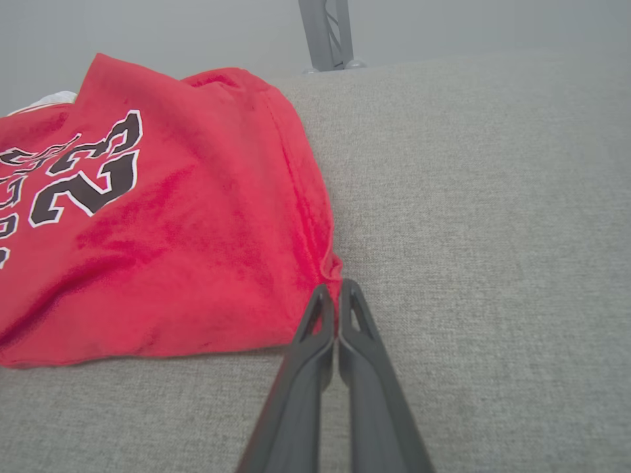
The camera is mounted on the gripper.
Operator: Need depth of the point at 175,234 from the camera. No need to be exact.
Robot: Around 17 centimeters
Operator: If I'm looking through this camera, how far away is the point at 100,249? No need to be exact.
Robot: Around 16 centimeters
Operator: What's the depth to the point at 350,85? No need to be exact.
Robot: Around 26 centimeters
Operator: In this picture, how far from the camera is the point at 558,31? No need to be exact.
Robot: Around 45 centimeters
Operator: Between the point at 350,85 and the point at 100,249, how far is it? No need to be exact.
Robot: Around 21 centimeters
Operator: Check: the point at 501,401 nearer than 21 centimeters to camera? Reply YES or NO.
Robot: YES
